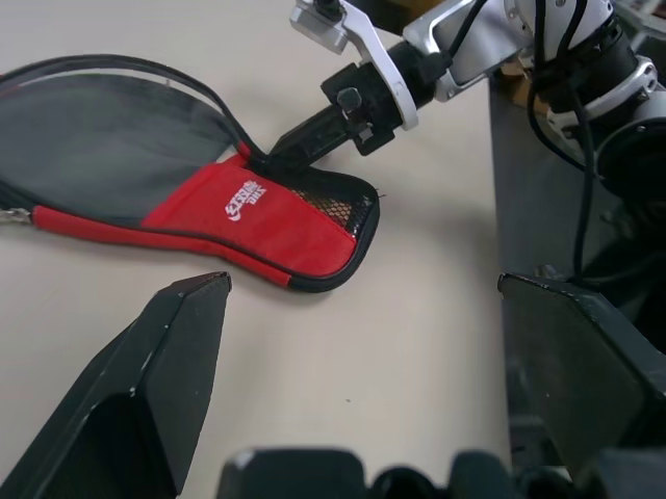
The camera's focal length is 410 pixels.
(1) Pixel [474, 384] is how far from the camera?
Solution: I'd estimate 9.2 inches.
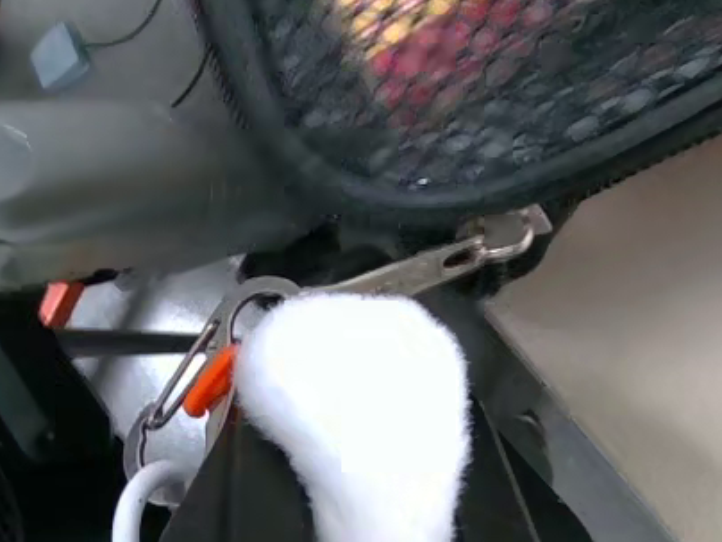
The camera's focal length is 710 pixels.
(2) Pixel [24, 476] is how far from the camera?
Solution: I'd estimate 7.3 inches.
